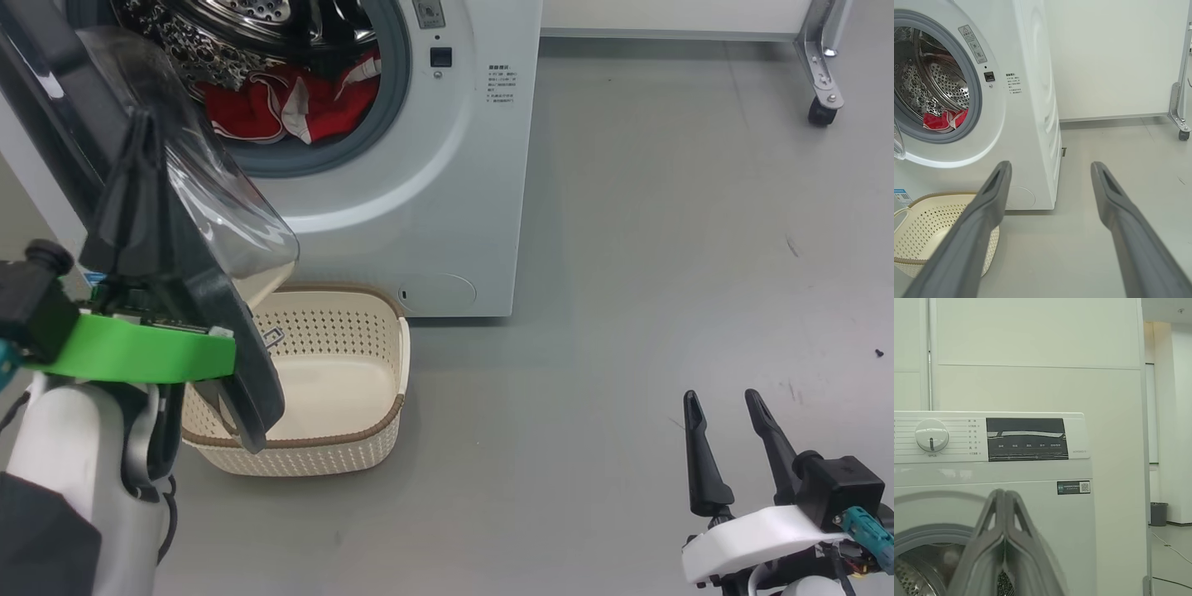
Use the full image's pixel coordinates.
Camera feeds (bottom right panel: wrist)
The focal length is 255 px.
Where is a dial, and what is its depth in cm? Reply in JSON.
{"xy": [931, 435], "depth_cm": 38.9}
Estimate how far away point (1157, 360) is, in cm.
268.8
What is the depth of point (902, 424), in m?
0.387
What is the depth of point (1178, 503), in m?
2.519
